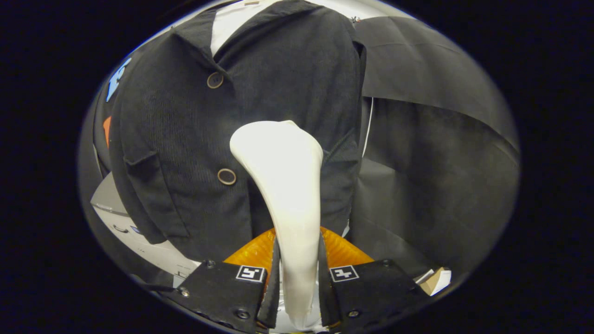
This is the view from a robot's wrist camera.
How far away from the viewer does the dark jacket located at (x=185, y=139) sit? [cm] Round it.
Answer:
Approximately 13 centimetres
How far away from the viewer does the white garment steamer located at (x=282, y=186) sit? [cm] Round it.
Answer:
Approximately 12 centimetres
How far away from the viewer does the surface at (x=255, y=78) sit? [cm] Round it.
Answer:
Approximately 13 centimetres
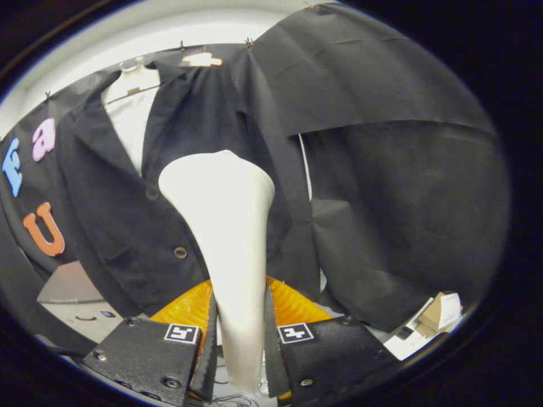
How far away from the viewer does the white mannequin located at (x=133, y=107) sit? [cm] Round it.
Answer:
Approximately 22 centimetres
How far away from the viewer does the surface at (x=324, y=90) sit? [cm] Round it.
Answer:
Approximately 52 centimetres
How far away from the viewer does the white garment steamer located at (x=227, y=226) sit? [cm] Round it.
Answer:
Approximately 12 centimetres
